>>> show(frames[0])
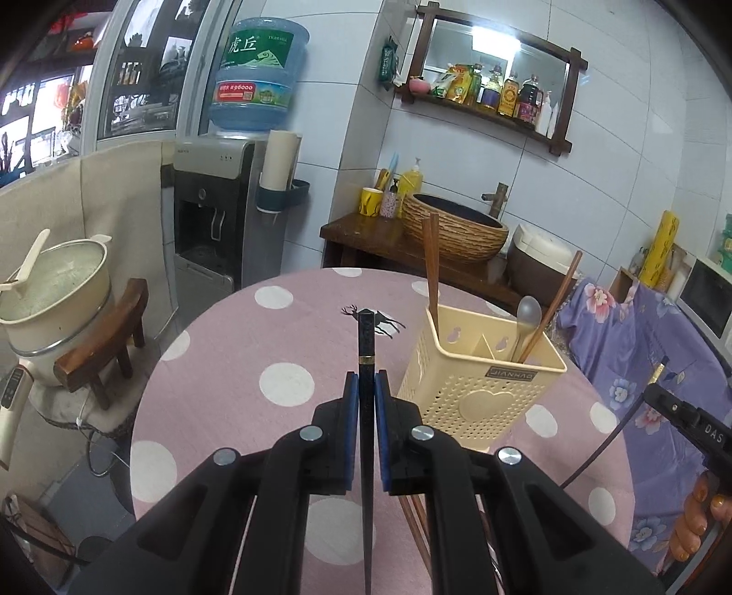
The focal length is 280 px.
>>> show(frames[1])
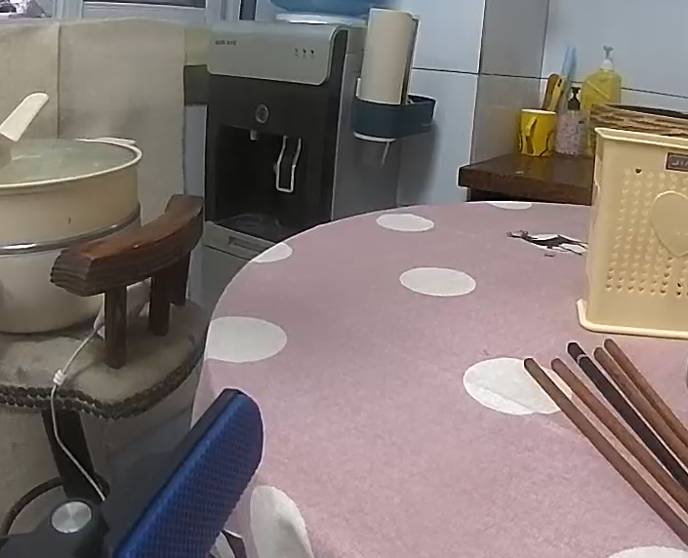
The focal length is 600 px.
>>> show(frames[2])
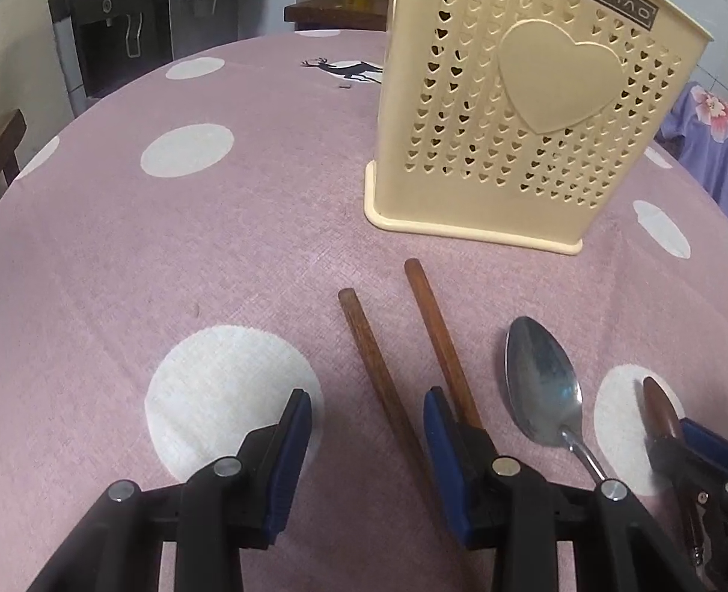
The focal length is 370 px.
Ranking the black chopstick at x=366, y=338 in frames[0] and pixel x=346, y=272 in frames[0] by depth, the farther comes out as pixel x=346, y=272 in frames[0].
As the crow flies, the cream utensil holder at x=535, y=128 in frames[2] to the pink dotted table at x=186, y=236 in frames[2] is 17.3 cm.
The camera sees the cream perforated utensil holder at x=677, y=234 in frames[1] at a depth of 39.3 cm.
